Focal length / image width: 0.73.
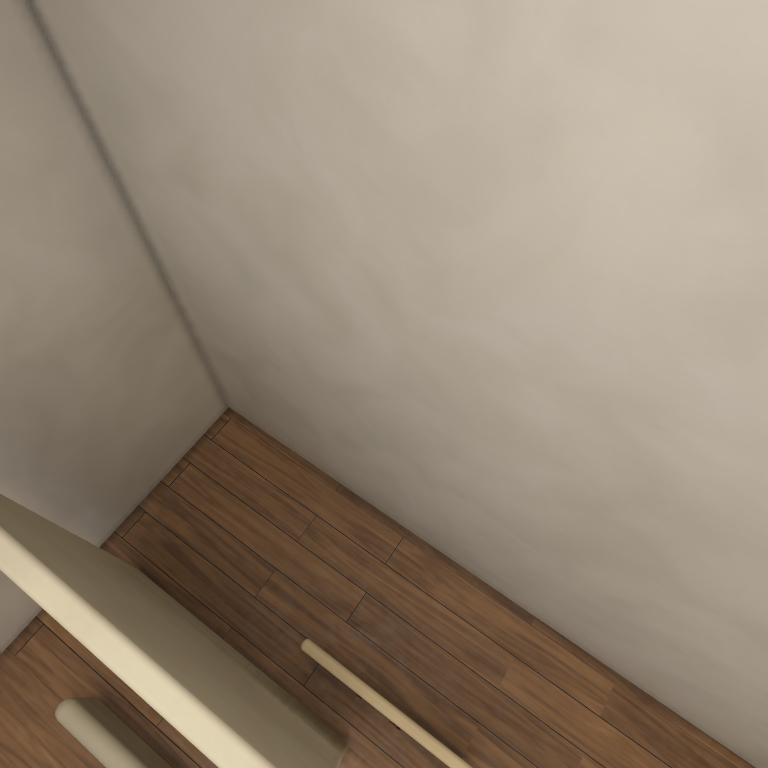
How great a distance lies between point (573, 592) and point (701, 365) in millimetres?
1269

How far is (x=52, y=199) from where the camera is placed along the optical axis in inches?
56.52

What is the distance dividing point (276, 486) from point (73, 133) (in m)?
1.65

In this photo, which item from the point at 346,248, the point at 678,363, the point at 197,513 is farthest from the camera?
the point at 197,513

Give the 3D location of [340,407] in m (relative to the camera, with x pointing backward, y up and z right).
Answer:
(-1.870, -0.077, -0.142)

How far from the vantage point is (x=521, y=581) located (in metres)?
2.12

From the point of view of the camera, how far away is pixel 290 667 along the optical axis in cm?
225.6

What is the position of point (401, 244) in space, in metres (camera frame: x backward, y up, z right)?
(-1.041, 0.254, 0.032)

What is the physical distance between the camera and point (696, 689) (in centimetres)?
187.5

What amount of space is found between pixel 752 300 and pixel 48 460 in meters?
2.02

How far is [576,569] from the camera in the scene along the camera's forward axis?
171.2 cm

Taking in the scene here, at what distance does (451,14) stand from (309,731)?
174.9 cm

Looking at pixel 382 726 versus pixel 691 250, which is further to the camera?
pixel 382 726

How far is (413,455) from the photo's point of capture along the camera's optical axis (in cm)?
180.4

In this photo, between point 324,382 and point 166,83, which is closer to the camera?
point 166,83

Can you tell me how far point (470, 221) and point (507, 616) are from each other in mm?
1940

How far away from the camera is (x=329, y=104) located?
0.89 m

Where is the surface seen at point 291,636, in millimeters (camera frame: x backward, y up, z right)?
(-2310, -1018, -373)

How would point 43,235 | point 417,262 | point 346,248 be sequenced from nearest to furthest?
point 417,262, point 346,248, point 43,235

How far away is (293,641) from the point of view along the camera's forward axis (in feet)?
7.55

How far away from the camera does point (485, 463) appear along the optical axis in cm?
153.1

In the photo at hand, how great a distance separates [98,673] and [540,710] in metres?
1.72

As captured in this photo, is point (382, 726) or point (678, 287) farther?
point (382, 726)
